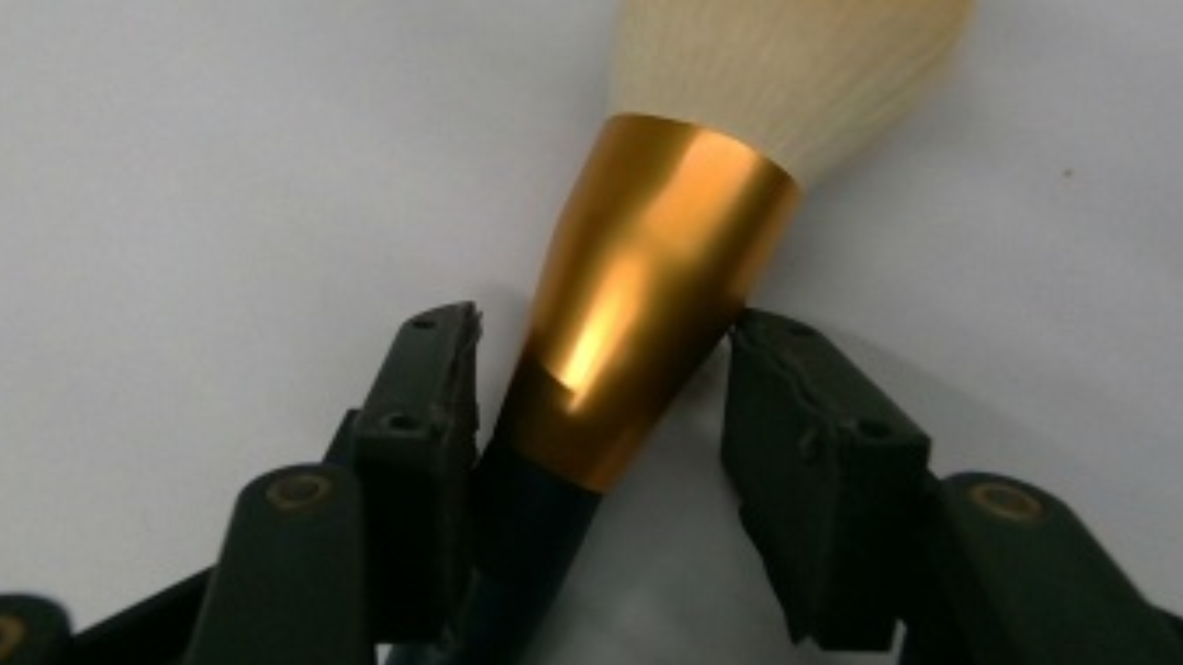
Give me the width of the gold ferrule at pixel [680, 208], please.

0.8 in

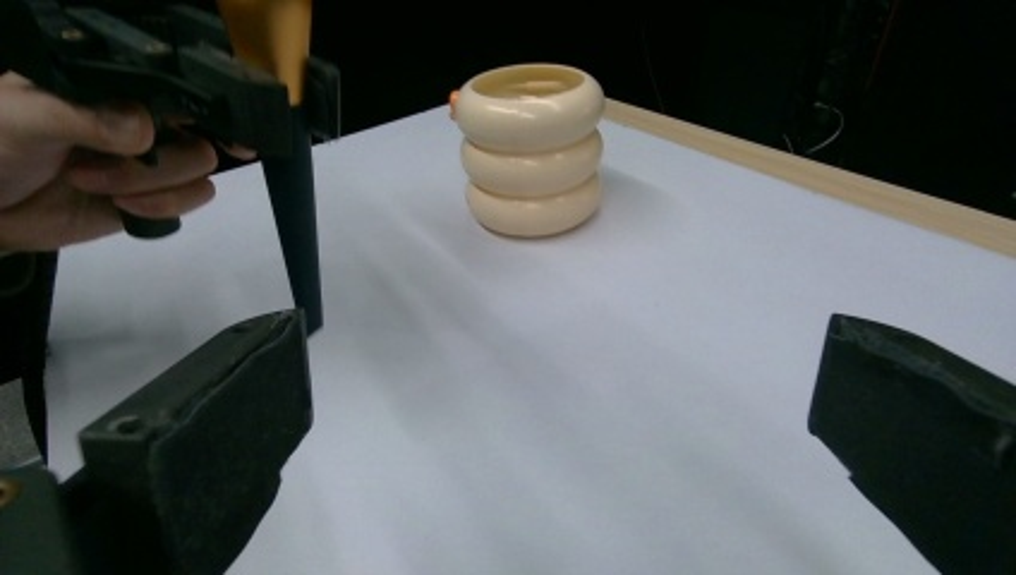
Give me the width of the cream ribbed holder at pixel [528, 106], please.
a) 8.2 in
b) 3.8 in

b

